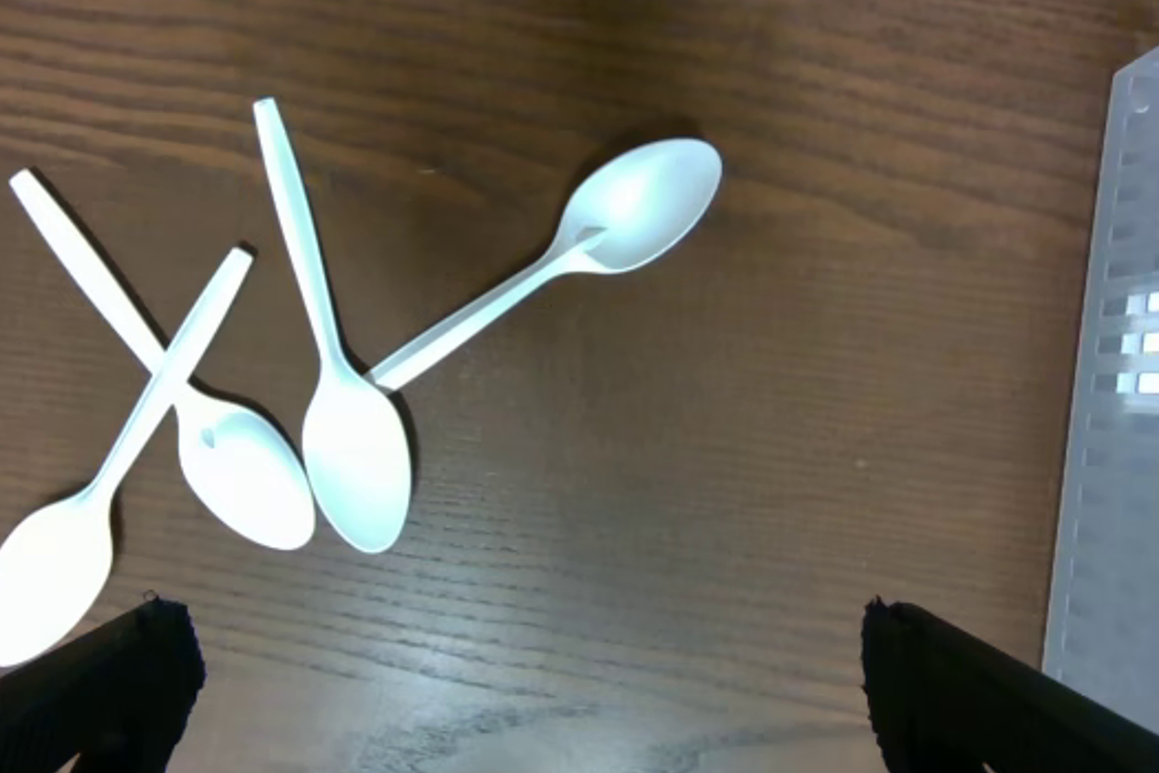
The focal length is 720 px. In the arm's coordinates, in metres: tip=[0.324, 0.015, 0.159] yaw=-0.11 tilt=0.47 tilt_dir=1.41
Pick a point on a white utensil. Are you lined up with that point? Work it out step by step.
White utensil: pixel (47, 570)
Where the gripper would land: (507, 484)
Error right in the picture ≈ -0.165 m
Error up in the picture ≈ -0.032 m
Picture right, in the arm's axes = (cos(yaw), sin(yaw)) = (cos(-0.11), sin(-0.11)) = (0.994, -0.110)
Picture up, in the arm's axes = (-sin(yaw), cos(yaw)) = (0.110, 0.994)
Move = error right · picture right + error up · picture up = -0.165 · (0.994, -0.110) + (-0.032) · (0.110, 0.994) = (-0.168, -0.014) m
New position = tip + move = (0.324, 0.015) + (-0.168, -0.014) = (0.156, 0.001) m
Distance to move = √((-0.168)² + (-0.014)²) = 0.169 m
Lined up (within 0.02 m)? 0.169 ≥ 0.02, so no
